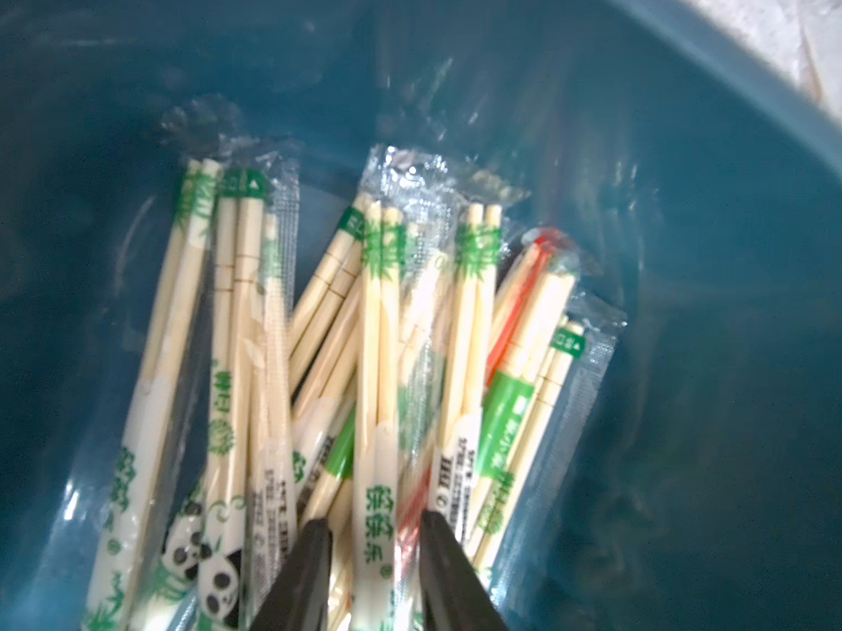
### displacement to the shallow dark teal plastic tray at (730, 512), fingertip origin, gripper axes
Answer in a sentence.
It's 77 mm right, 17 mm up and 9 mm back.

